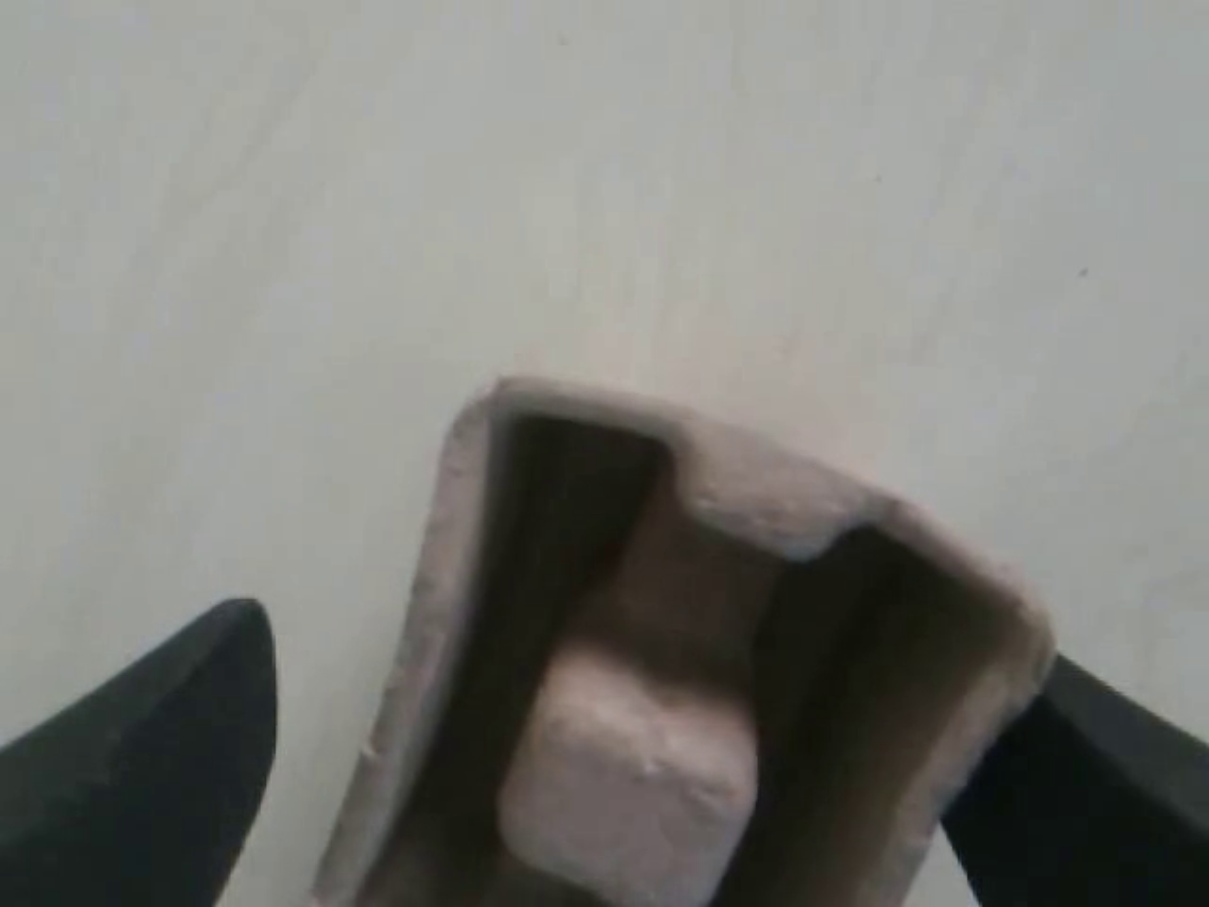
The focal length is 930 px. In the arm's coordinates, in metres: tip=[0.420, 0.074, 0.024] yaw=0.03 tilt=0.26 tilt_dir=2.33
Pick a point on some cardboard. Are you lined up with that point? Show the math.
Cardboard: at (643, 626)
Going straight down, the gripper lands at: (596, 662)
Gap right in the picture ≈ 0.006 m
Gap up in the picture ≈ 0.005 m
Picture right, in the arm's axes = (cos(yaw), sin(yaw)) = (cos(0.03), sin(0.03)) = (1.000, 0.030)
Picture up, in the arm's axes = (-sin(yaw), cos(yaw)) = (-0.030, 1.000)
Move = gap right × picture right + gap up × picture up = 0.006 × (1.000, 0.030) + 0.005 × (-0.030, 1.000) = (0.006, 0.005) m
Target = tip + move = (0.420, 0.074) + (0.006, 0.005) = (0.426, 0.079) m
Length of the move = √(0.006² + 0.005²) = 0.008 m
Lined up (within 0.02 m)? 0.008 < 0.02, so yes
